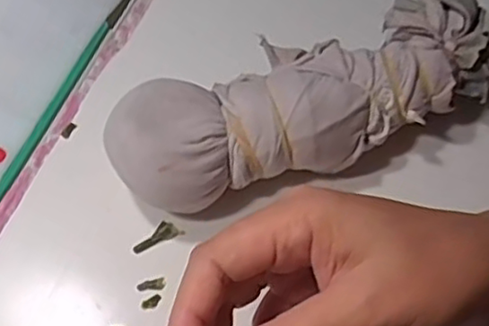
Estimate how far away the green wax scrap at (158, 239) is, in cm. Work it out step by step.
Edge pixels: (132, 252), (182, 230)
True span ≈ 2.9 cm
Span in the image = √((182 - 132)² + (252 - 230)²) = 55 px
Focal length ≈ 650 px
Depth = focal length × true span / span in the image = 650 × 2.9 / 55 = 34.3 cm
